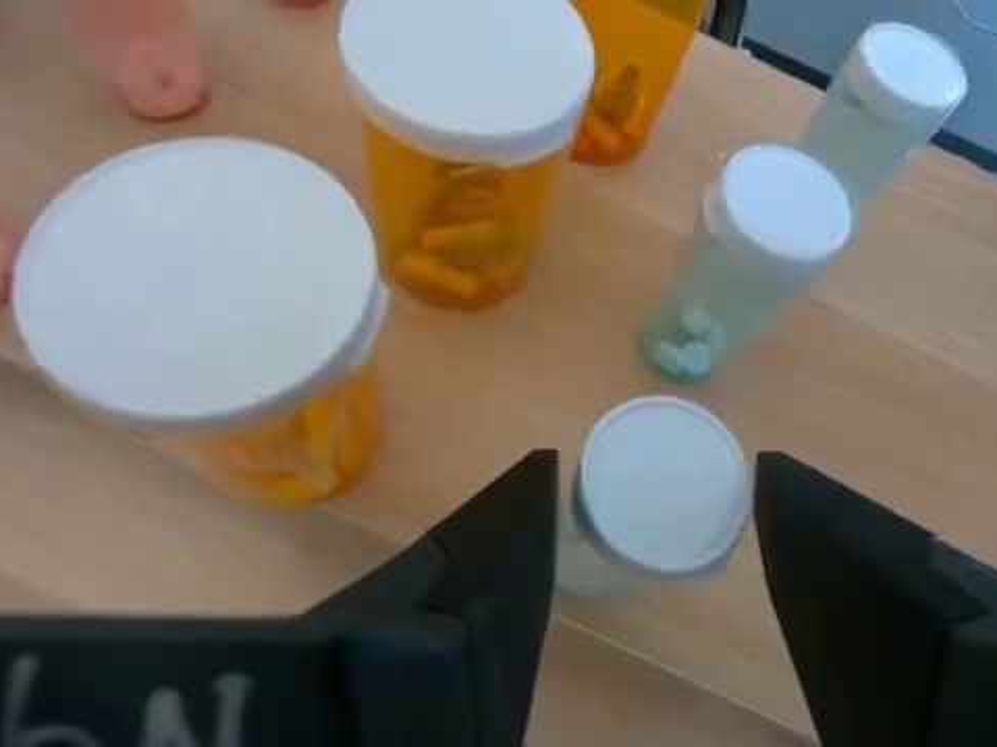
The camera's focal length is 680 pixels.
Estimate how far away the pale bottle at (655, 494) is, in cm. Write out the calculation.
Real size ≈ 2.9 cm
Edges: (652, 582), (659, 395)
Size in pixels = √((659 - 652)² + (582 - 395)²) = 187 px
Distance from the camera = focal length · real size / size in pixels = 680 · 2.9 / 187 = 10.5 cm
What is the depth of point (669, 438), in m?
0.106
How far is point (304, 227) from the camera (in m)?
0.097
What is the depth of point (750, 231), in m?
0.122
